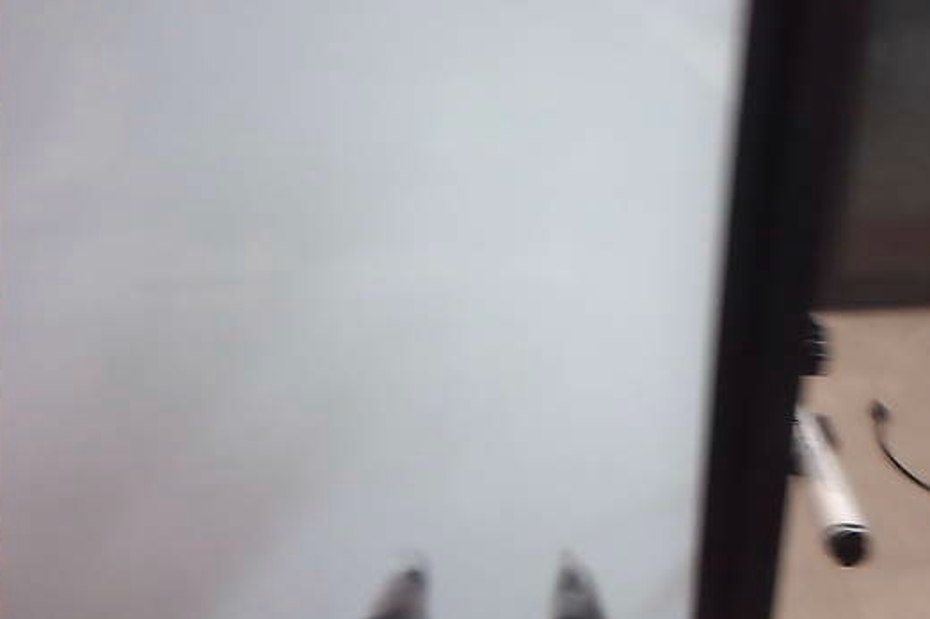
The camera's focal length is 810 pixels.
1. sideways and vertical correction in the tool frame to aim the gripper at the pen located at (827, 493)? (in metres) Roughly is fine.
Right: 0.11 metres; down: 0.16 metres
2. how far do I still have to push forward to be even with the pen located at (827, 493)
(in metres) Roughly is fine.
0.17 metres
